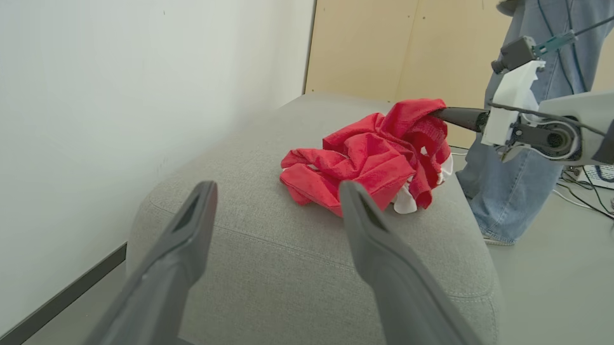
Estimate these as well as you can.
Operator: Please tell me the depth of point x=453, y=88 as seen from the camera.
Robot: 74.0in
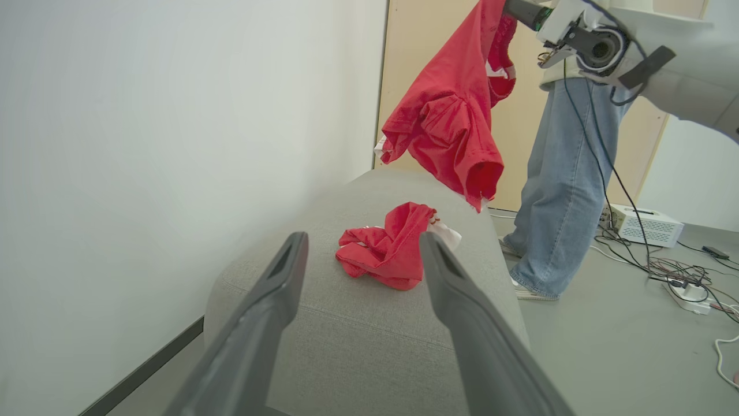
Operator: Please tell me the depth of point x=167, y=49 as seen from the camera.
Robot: 23.4in
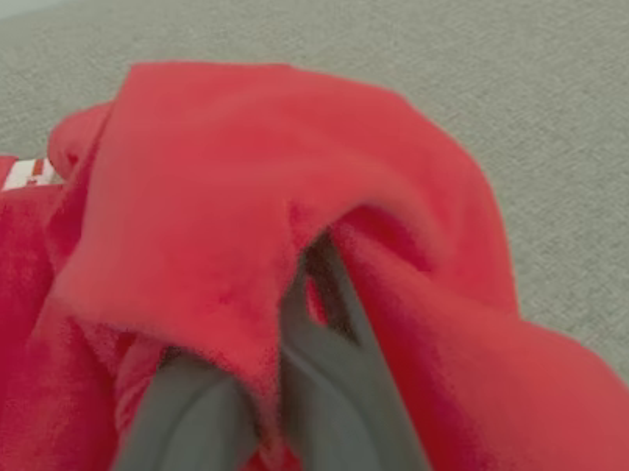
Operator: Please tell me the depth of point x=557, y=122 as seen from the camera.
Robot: 14.9in
